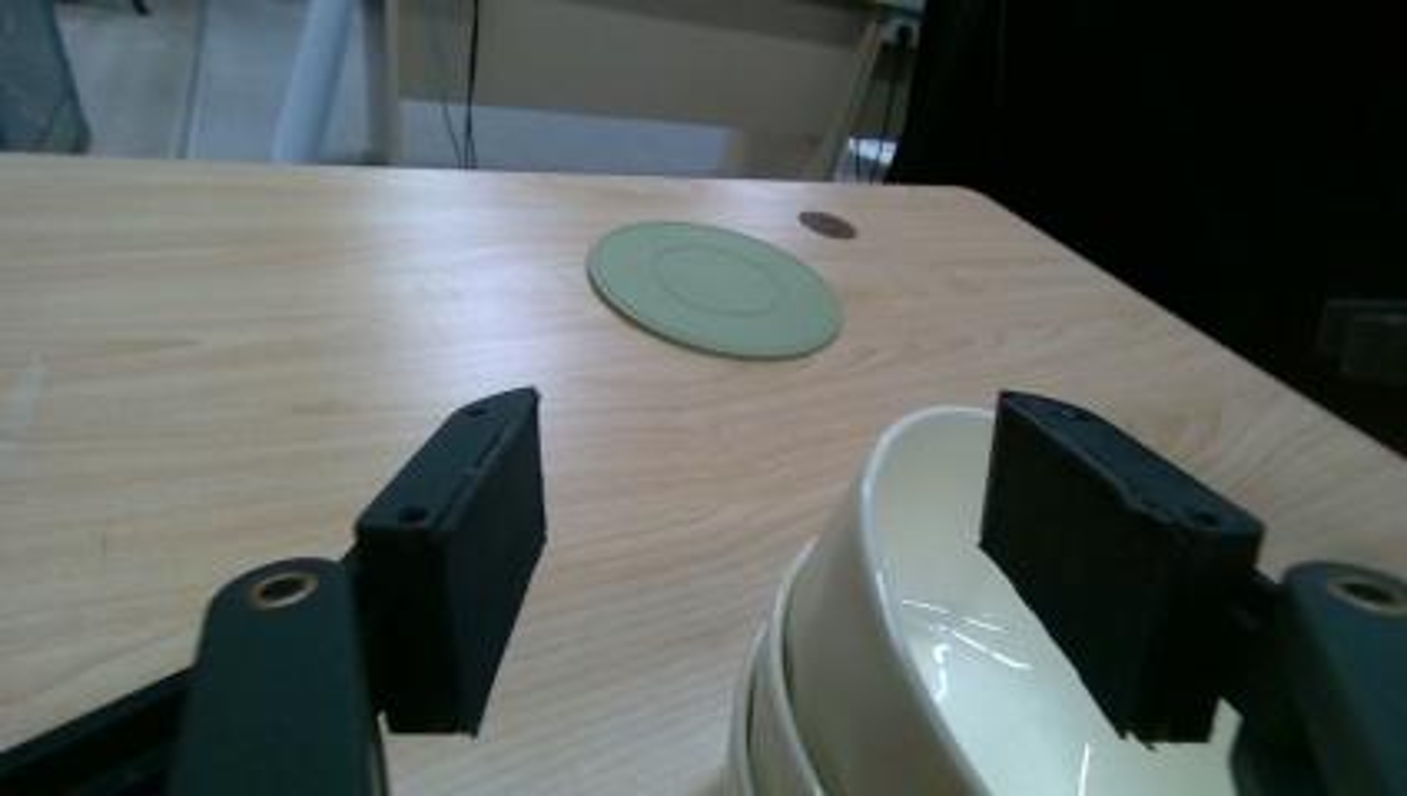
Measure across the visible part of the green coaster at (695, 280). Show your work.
Actual size ≈ 15.6 cm
Opposite edges: (588, 258), (836, 320)
Apparent size = √((836 - 588)² + (320 - 258)²) = 256 px
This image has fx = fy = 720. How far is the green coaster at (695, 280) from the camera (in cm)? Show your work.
Depth = focal length × actual size / apparent size = 720 × 15.6 / 256 = 43.9 cm
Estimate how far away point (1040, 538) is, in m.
0.090
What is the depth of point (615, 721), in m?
0.220
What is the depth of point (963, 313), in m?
0.505
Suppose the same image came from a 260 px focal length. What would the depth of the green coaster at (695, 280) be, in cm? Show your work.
Depth = focal length × actual size / apparent size = 260 × 15.6 / 256 = 15.8 cm
